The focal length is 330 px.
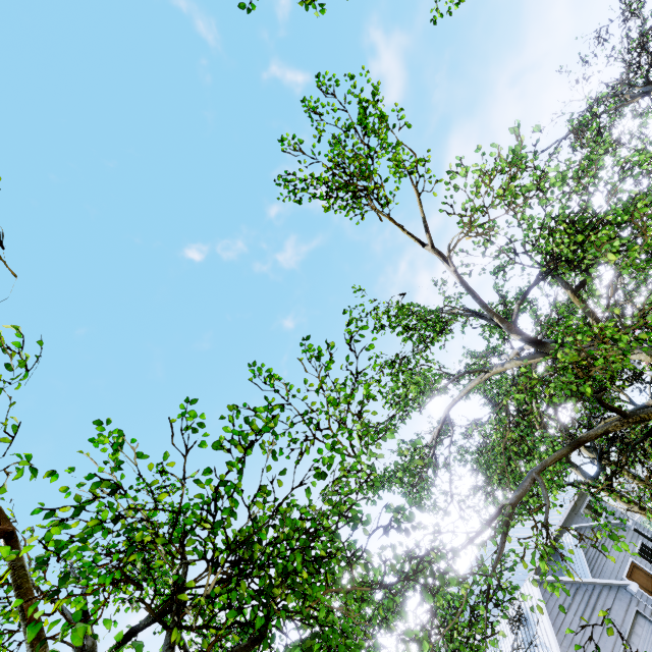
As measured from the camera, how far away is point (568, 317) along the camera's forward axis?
681 centimetres

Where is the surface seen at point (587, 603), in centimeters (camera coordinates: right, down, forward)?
(1242, 1320, 1550)

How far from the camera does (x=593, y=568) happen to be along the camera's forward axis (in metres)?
20.8

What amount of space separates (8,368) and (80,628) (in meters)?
3.06

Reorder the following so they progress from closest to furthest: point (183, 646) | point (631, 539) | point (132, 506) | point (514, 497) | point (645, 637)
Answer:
point (132, 506), point (514, 497), point (183, 646), point (645, 637), point (631, 539)

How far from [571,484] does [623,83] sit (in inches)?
1739

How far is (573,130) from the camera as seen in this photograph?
9.20m

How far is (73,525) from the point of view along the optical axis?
5195 millimetres

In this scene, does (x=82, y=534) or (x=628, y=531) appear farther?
(x=628, y=531)

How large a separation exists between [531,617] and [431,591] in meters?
13.7

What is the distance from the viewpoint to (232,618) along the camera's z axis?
4289mm

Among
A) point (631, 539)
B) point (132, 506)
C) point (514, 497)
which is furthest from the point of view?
point (631, 539)

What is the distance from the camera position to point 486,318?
10500 mm

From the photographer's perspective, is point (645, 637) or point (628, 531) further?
point (628, 531)

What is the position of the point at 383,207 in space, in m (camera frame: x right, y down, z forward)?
(1.72, -3.56, 9.77)

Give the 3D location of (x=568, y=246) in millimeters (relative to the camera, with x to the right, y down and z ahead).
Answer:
(6324, -2081, 8484)

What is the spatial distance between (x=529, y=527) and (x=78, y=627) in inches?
1347

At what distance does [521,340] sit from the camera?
9703 millimetres

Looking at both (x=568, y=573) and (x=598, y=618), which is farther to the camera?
(x=598, y=618)

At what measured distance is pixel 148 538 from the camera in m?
3.79

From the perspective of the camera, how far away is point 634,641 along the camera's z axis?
14469 millimetres

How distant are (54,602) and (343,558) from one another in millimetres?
4901

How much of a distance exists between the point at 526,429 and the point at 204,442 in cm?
941
